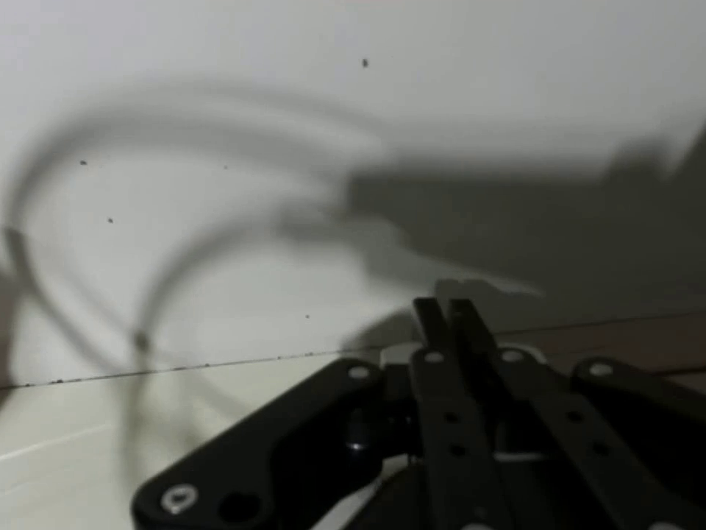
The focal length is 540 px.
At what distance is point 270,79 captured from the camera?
0.152 m

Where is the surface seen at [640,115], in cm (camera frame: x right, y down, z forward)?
(9.6, -5.0, 18.1)

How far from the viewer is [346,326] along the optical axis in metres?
0.217

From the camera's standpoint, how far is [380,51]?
0.153m

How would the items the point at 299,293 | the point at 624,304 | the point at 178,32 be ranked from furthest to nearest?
the point at 624,304 → the point at 299,293 → the point at 178,32

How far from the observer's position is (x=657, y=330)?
9.78 inches

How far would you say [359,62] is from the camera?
15.4 centimetres

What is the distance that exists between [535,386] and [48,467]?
17.2cm

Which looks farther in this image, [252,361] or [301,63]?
[252,361]

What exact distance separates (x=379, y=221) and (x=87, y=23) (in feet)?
0.340

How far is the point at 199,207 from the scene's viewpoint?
0.173 meters

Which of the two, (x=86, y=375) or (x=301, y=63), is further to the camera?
(x=86, y=375)

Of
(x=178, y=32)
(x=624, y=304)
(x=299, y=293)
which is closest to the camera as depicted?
(x=178, y=32)

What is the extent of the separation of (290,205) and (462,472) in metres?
0.116

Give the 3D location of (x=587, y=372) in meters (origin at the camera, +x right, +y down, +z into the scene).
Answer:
(0.052, 0.024, 0.121)

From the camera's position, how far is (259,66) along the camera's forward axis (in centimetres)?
14.9

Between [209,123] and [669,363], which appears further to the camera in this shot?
[669,363]

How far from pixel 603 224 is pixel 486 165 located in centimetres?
6.1

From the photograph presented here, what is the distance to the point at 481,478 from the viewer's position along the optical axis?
0.266ft

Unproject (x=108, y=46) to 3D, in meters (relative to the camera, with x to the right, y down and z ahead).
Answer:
(-0.063, -0.056, 0.140)

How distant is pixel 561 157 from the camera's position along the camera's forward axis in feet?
0.612

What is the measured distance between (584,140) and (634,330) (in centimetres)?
10.8

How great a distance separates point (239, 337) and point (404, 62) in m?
0.118
